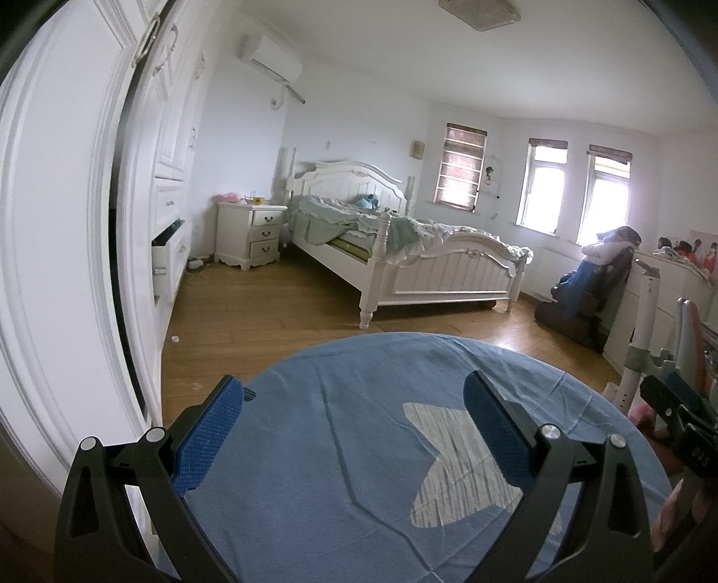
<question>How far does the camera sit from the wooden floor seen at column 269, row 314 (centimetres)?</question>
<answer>170.0 cm.</answer>
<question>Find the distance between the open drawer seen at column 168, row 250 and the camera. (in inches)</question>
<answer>32.0 in.</answer>
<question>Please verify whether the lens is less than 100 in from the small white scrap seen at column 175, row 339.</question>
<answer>Yep.</answer>
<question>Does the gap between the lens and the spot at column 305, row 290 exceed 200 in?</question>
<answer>Nope.</answer>
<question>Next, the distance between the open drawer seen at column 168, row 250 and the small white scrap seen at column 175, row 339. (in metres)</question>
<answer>0.614 m.</answer>
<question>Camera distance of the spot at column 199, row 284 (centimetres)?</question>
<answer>192.0 cm.</answer>
